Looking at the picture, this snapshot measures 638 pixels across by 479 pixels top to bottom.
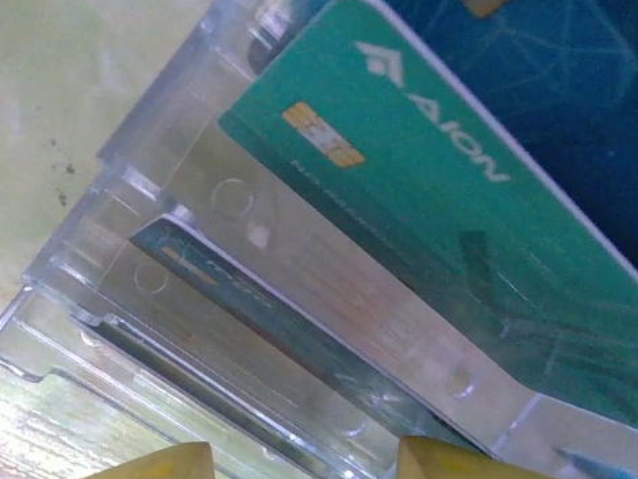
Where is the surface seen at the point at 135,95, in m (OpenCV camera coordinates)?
(-0.045, -0.035, 0.128)

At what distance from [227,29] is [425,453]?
10.7cm

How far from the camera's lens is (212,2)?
0.129m

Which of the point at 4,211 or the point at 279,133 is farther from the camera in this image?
the point at 4,211

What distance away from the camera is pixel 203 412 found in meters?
0.146

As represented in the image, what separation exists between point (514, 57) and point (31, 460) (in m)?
0.149

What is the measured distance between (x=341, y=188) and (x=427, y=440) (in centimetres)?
4.4

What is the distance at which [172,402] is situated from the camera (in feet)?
0.471

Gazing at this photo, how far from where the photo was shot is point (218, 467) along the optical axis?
15.0 centimetres

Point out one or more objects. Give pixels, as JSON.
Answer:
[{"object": "clear tray", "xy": [170, 298]}]

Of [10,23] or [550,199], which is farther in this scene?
[10,23]

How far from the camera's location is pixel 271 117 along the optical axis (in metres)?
0.070

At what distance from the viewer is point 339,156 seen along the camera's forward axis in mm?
68

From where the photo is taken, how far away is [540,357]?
0.091 meters

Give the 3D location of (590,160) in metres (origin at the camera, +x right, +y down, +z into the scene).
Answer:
(0.030, -0.009, 0.060)

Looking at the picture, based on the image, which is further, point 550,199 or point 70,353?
point 70,353

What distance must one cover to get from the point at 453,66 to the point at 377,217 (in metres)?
0.027

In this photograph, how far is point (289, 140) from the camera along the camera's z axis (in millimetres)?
73
